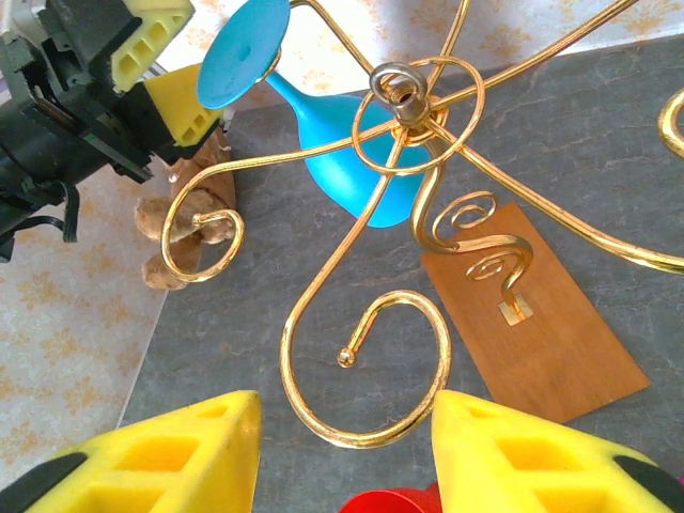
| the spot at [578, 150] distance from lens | 458 millimetres. |
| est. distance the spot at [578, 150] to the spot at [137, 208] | 526 millimetres. |
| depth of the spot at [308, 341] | 539 millimetres. |
